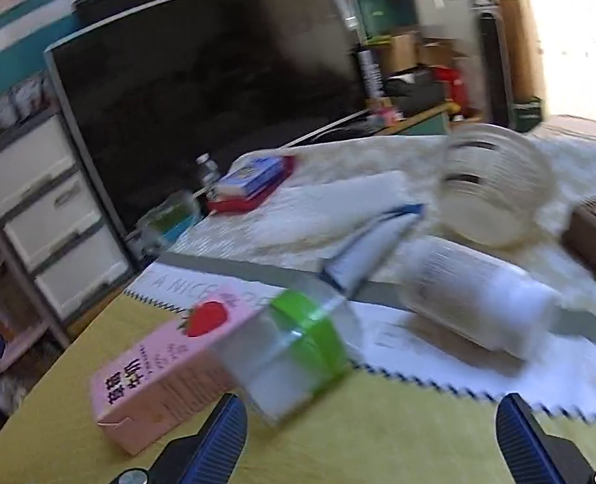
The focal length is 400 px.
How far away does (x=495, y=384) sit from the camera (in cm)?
17.4

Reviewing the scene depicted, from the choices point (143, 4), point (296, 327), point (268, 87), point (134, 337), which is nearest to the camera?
point (296, 327)

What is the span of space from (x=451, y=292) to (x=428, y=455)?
8.2 centimetres

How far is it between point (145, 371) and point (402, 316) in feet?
0.528

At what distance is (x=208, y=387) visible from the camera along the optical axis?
0.227 m

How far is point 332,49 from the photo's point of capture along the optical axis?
6.131ft

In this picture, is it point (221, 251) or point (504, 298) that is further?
point (221, 251)

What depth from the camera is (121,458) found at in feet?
0.697

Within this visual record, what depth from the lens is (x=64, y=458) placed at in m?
0.226

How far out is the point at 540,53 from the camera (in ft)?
7.052

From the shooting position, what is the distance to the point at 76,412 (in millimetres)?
265

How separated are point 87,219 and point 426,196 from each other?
1168 millimetres

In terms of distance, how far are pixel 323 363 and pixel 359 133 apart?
1698 millimetres

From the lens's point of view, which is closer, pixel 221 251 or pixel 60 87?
pixel 221 251

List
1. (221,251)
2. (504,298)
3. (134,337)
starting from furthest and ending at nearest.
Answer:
(221,251)
(134,337)
(504,298)

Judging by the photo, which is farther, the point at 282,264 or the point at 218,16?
the point at 218,16

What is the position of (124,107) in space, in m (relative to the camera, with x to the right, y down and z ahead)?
(-0.675, -0.526, 1.380)

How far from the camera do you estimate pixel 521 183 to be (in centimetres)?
22.6

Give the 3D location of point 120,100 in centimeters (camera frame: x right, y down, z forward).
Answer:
(-69.0, -54.8, 136.0)

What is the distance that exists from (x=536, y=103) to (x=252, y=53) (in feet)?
5.956

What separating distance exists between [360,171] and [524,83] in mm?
2485

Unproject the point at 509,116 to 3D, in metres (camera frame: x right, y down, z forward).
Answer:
(1.243, -0.811, 2.125)

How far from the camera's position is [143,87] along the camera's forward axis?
1.405m
